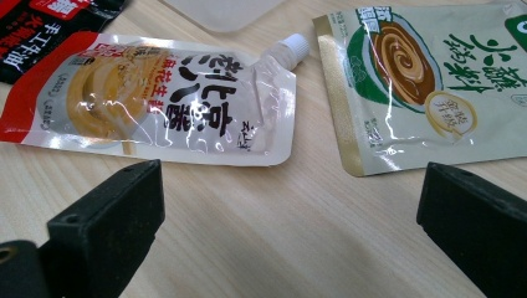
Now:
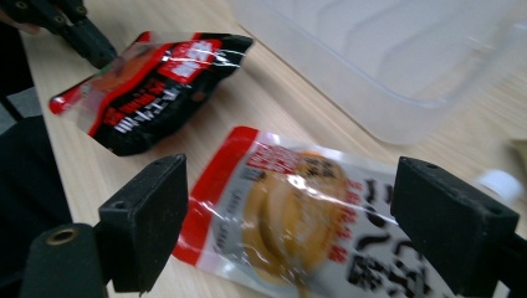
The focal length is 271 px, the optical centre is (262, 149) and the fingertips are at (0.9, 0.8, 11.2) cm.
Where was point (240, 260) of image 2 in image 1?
[67, 130]
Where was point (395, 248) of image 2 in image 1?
[202, 93]
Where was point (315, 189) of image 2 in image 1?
[138, 62]
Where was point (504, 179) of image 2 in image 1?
[298, 39]
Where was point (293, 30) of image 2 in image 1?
out of view
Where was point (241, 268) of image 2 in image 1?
[69, 137]
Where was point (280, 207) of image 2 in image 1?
[104, 80]
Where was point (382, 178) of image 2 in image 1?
[204, 53]
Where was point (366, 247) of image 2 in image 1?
[180, 98]
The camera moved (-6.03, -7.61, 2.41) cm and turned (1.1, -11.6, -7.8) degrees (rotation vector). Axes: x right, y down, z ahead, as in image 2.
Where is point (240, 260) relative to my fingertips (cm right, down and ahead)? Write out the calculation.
Same point in image 1: (67, 130)
Lens distortion: small
Corrected for the turn = (67, 130) rotated by (-1.1, 11.6, 7.8) degrees = (144, 117)
Shift in y = 117 - 260 = -143 px
Pixels from centre = 117 - 149 = -32 px
Depth = (focal length * move down - pixels from centre * move ahead) / shift = (271 * (-7.61) - (-32) * 2.41) / (-143) = (-2062.31 - (-77.12)) / (-143) = -1985.19 / (-143) = 13.9 cm
Right of the camera = (x - centre x) * depth / focal length = (240 - 262) * 13.9 / 271 = -1.1 cm
Down from the camera = (y - centre y) * depth / focal length = (260 - 149) * 13.9 / 271 = 5.7 cm
Offset = (right, down, depth) - fingertips = (-1.1, 5.7, 13.9) - (0.9, 0.8, 11.2) = (-2.0, 4.9, 2.7) cm
If I closed now, would that point be between the fingertips? no
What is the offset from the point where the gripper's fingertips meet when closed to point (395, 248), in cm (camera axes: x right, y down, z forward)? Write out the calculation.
Same point in image 1: (202, 93)
Lens distortion: small
Corrected for the turn = (202, 93) rotated by (-1.1, 11.6, 7.8) degrees = (265, 96)
Shift in y = 96 - 248 = -152 px
Pixels from centre = 96 - 149 = -53 px
Depth = (focal length * move down - pixels from centre * move ahead) / shift = (271 * (-7.61) - (-53) * 2.41) / (-152) = (-2062.31 - (-127.73)) / (-152) = -1934.58 / (-152) = 12.7 cm
Right of the camera = (x - centre x) * depth / focal length = (395 - 262) * 12.7 / 271 = 6.2 cm
Down from the camera = (y - centre y) * depth / focal length = (248 - 149) * 12.7 / 271 = 4.6 cm
Offset = (right, down, depth) - fingertips = (6.2, 4.6, 12.7) - (0.9, 0.8, 11.2) = (5.3, 3.8, 1.5) cm
If I closed now, would that point be between the fingertips? no
